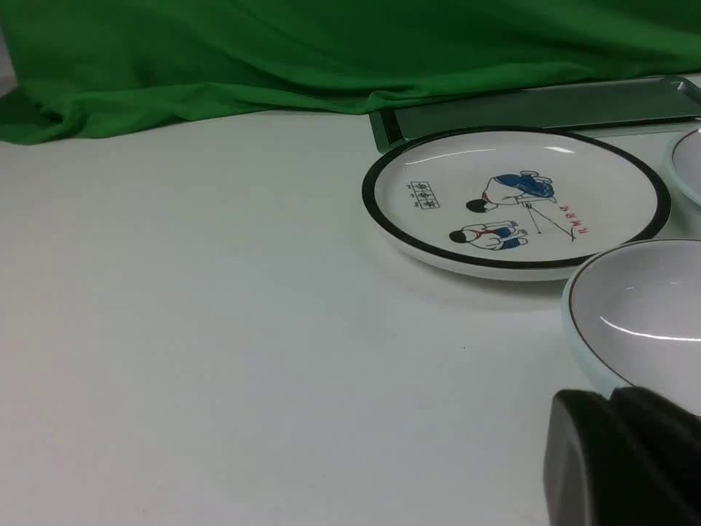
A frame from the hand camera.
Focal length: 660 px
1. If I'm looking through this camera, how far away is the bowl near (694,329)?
around 34.4 centimetres
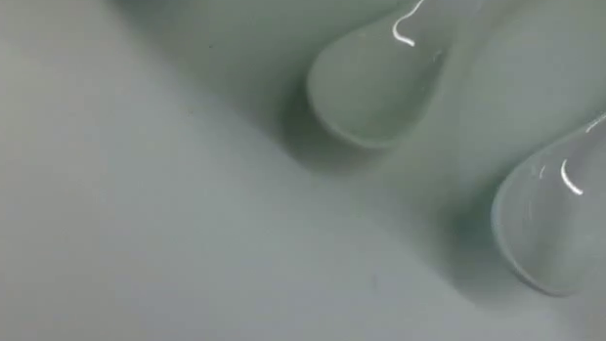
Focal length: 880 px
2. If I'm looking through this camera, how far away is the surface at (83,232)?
around 27.9 centimetres
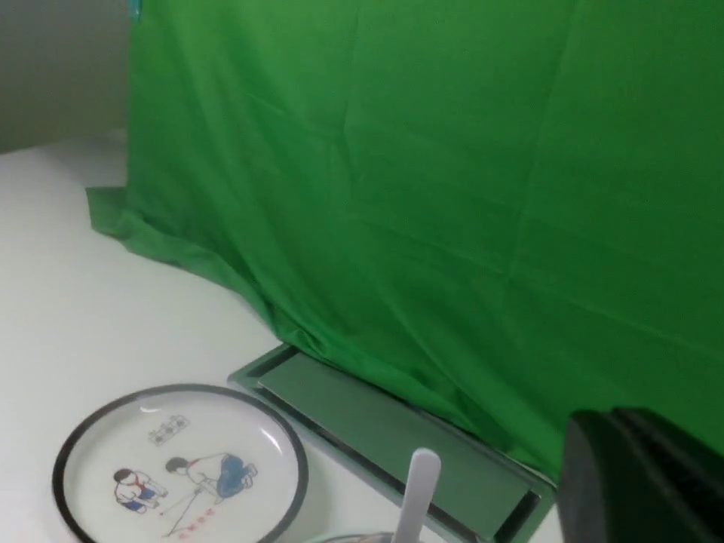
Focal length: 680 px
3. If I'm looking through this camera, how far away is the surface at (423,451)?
around 42.1 centimetres
